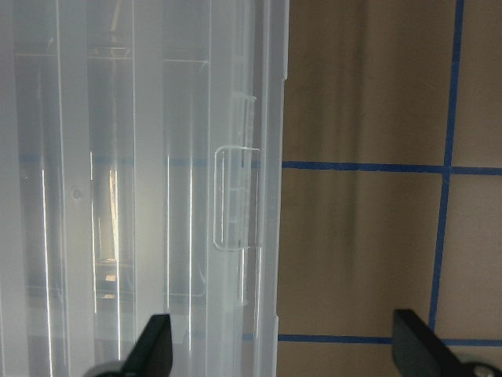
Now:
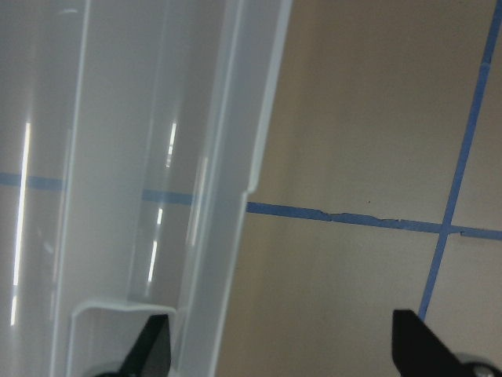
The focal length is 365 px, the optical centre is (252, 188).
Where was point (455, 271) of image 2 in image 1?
out of view
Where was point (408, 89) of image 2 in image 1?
out of view
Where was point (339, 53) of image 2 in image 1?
out of view
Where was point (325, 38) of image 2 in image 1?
out of view
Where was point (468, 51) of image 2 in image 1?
out of view
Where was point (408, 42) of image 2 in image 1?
out of view
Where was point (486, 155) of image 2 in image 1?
out of view
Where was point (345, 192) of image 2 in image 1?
out of view
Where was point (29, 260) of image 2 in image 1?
[330, 218]
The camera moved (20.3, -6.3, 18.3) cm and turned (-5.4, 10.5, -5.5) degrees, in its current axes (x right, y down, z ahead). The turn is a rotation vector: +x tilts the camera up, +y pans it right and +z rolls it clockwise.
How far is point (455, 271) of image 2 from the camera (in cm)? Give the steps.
Same point in image 1: out of view, so can't triangulate
Depth ≈ 38.3 cm
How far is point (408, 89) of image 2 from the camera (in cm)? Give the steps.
Same point in image 1: out of view, so can't triangulate
Depth ≈ 33.2 cm
